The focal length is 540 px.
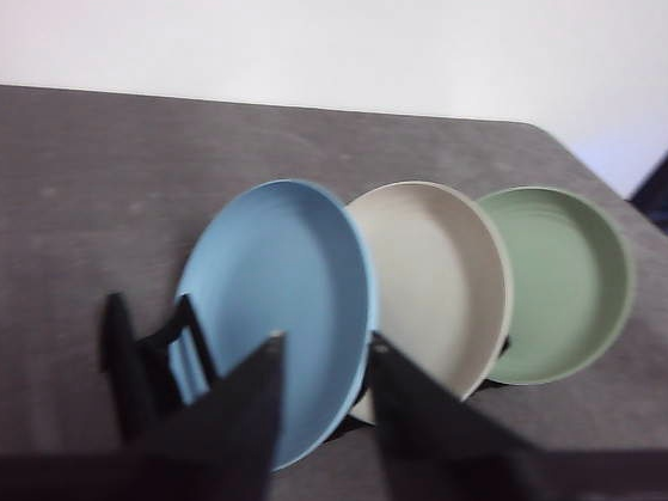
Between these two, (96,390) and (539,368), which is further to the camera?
(539,368)

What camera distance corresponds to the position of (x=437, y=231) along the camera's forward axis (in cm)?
46.0

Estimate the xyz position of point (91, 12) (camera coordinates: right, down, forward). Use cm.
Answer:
(-28.1, -27.6, 62.4)

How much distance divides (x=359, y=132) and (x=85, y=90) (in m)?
0.400

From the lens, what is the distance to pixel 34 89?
2.148ft

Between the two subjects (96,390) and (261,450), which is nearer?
(261,450)

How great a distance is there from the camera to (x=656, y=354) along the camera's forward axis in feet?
2.313

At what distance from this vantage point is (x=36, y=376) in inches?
15.92

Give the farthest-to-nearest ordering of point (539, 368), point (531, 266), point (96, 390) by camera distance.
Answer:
1. point (531, 266)
2. point (539, 368)
3. point (96, 390)

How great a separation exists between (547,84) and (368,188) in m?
0.567

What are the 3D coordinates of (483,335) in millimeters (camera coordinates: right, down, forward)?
(110, 63, 404)

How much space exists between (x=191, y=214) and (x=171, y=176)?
67mm

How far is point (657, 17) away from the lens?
1093mm

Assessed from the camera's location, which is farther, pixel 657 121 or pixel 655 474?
pixel 657 121

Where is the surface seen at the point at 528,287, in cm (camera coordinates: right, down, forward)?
(19.7, 3.7, 55.3)

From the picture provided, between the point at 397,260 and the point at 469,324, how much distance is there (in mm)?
91

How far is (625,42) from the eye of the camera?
1.104 m

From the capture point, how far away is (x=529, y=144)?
107.7 cm

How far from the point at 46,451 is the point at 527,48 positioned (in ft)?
3.168

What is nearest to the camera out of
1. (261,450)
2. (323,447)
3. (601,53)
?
(261,450)

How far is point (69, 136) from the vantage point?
2.017ft

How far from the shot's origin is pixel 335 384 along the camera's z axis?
0.346m

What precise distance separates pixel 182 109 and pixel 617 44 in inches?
34.85
